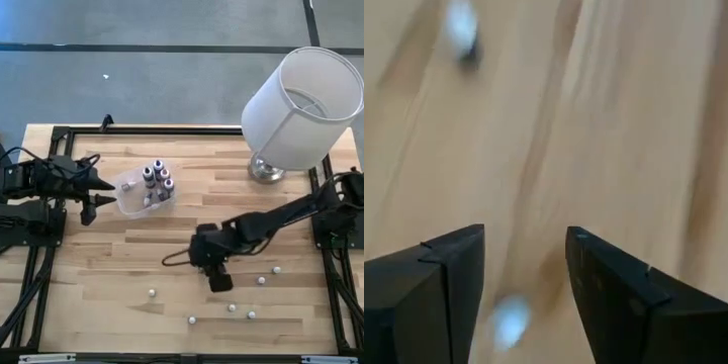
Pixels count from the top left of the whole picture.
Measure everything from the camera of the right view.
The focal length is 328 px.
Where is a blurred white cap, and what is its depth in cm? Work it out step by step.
Location: (512, 322)
Opposite edges: (493, 324), (528, 320)
Size in the image = √((528 − 493)² + (324 − 320)²) = 35 px
Physical size ≈ 2.0 cm
Distance from the camera = focal length × physical size ÷ size in the image = 328 × 2.0 ÷ 35 = 18.7 cm
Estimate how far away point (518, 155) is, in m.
0.207
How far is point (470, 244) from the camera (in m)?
0.089
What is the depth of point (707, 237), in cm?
18.4
